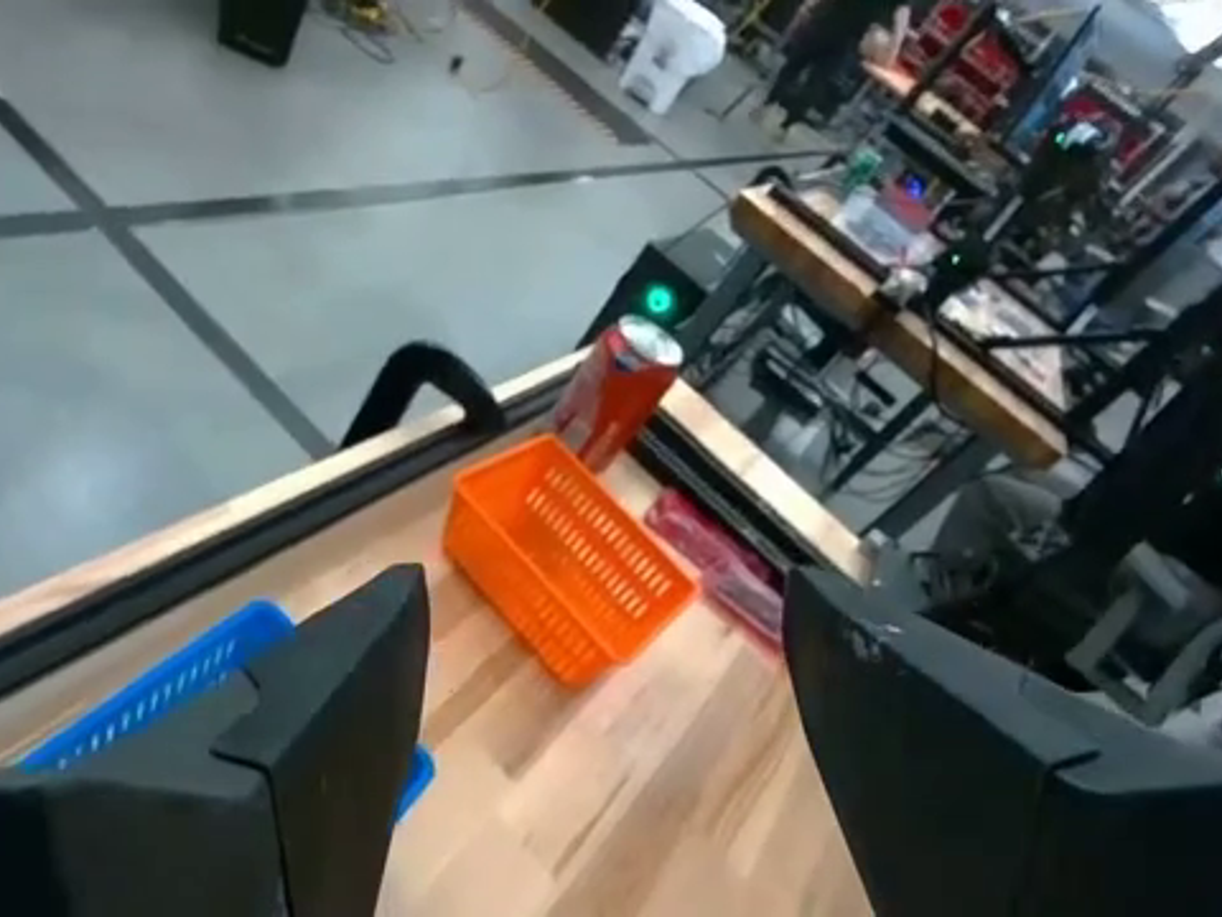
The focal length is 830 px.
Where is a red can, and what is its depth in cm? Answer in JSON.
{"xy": [622, 380], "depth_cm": 60.8}
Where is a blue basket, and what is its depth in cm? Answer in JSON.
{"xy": [215, 653], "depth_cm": 36.0}
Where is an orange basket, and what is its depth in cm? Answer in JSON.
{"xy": [576, 559], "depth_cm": 58.5}
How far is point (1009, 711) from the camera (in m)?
0.066
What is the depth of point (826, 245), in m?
1.655
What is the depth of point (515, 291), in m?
2.755
